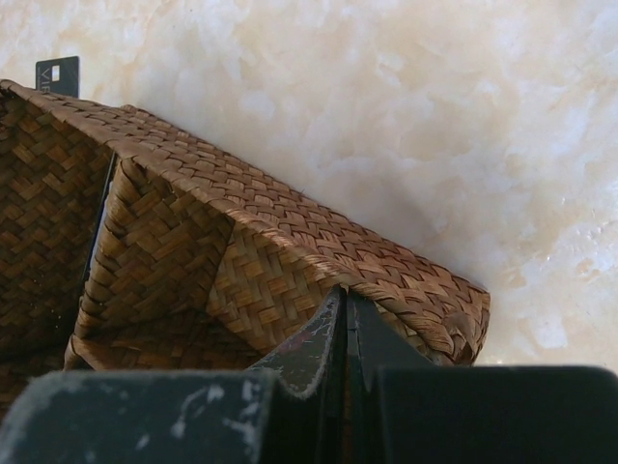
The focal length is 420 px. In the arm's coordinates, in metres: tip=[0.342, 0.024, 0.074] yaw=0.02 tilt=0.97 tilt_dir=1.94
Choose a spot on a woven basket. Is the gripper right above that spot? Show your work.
Woven basket: pixel (223, 255)
Spot straight below the gripper: (406, 279)
Gap right in the image ≈ -0.114 m
Gap up in the image ≈ 0.009 m
Image right, in the arm's axes = (cos(yaw), sin(yaw)) = (cos(0.02), sin(0.02)) = (1.000, 0.020)
Image up, in the arm's axes = (-sin(yaw), cos(yaw)) = (-0.020, 1.000)
Move = gap right × image right + gap up × image up = -0.114 × (1.000, 0.020) + 0.009 × (-0.020, 1.000) = (-0.114, 0.007) m
New position = tip + move = (0.342, 0.024) + (-0.114, 0.007) = (0.228, 0.031) m
Length of the move = √((-0.114)² + 0.007²) = 0.114 m
Lined up (within 0.02 m)? 0.114 ≥ 0.02, so no
